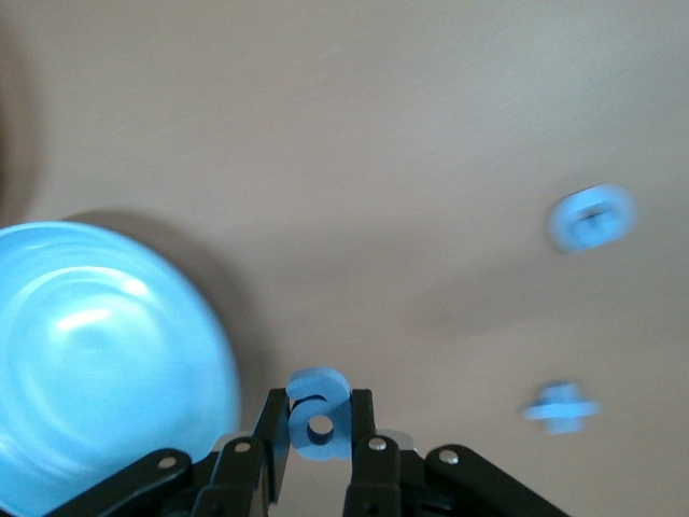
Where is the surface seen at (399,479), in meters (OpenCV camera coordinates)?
(0.013, 0.054, 0.102)

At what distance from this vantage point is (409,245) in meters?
0.24

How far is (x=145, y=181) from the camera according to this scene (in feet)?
0.80

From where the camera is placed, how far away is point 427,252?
0.24 m

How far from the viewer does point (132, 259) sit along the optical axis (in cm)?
24.0

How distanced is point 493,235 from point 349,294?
0.288 ft

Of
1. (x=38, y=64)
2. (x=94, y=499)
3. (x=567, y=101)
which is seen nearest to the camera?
(x=94, y=499)

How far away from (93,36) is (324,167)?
152mm

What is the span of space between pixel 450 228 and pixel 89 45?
22.9cm

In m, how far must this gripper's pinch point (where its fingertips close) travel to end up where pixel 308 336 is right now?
0.09

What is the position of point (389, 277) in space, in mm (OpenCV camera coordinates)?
(24, 10, 240)

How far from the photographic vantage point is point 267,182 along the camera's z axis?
237mm

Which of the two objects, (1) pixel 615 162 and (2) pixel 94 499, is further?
(1) pixel 615 162

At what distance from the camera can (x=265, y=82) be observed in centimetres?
22.8

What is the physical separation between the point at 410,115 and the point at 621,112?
0.11 meters

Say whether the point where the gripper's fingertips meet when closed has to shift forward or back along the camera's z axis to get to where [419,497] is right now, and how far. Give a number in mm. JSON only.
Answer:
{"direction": "back", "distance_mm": 59}

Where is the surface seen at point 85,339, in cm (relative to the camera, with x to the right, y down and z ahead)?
(-16.5, 5.0, 26.1)

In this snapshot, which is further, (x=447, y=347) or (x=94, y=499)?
(x=447, y=347)

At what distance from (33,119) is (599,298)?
0.34 meters

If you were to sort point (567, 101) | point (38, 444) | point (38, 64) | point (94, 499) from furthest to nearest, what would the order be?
point (38, 444) > point (38, 64) > point (567, 101) > point (94, 499)

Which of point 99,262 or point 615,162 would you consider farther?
point 99,262

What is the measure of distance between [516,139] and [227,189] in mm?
162

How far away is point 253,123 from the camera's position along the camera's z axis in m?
0.23

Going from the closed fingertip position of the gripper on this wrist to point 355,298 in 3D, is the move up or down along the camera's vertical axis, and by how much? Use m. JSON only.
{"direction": "up", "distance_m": 0.037}

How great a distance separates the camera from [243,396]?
26.2 cm

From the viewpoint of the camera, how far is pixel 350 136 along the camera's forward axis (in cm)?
22.9

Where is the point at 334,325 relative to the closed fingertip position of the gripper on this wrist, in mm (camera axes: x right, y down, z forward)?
(3, -21, 84)
